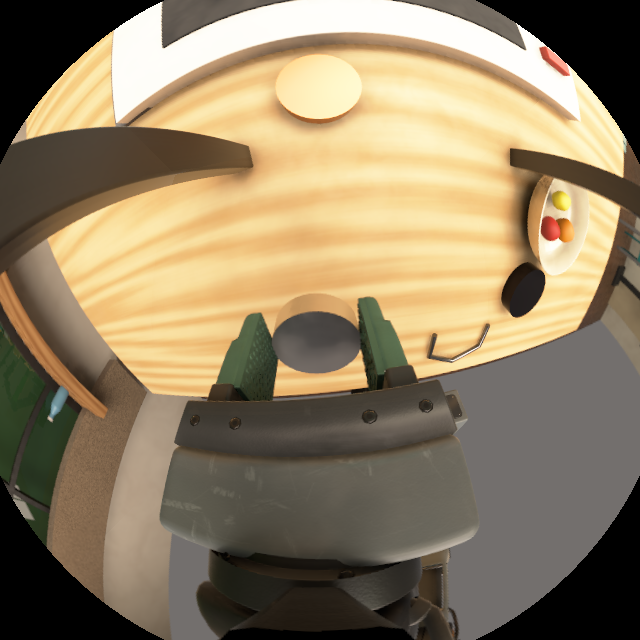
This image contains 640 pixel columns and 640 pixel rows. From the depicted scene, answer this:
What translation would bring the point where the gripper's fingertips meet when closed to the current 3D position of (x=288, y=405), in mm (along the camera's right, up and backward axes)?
(-6, -22, 66)

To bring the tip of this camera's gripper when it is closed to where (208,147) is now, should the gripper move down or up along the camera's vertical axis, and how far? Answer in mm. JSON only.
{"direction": "up", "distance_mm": 111}

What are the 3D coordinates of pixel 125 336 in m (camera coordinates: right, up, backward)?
(-0.418, -0.035, -0.326)

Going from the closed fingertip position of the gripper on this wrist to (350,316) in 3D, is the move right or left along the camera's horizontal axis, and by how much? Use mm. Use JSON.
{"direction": "right", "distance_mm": 22}

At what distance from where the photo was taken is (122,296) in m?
0.264

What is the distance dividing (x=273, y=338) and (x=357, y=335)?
0.050 metres

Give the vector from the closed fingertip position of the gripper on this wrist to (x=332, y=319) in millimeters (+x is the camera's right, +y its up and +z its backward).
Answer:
(11, 6, 13)

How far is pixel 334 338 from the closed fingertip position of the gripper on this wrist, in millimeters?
14

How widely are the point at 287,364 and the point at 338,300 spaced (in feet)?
0.182

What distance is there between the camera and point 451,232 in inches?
8.53

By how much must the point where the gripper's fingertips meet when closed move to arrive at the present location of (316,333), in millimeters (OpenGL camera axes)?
(2, -2, 6)

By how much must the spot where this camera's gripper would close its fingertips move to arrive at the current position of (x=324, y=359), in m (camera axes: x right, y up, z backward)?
(0.007, -0.020, -0.009)

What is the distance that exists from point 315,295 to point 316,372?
0.185 feet

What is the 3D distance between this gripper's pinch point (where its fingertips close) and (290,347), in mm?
19

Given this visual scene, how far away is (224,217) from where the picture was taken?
20.6 cm

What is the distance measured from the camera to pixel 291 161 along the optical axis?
172 mm

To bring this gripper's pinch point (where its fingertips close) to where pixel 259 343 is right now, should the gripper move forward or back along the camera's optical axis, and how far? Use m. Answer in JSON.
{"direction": "back", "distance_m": 0.019}

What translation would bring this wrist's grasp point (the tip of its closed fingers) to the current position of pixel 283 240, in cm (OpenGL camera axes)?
(-3.8, 9.5, -9.8)

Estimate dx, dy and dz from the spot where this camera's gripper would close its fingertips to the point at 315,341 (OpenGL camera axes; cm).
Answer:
(0.1, -0.7, 0.2)

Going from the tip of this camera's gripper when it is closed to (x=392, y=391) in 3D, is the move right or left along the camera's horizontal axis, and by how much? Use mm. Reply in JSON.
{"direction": "right", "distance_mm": 27}
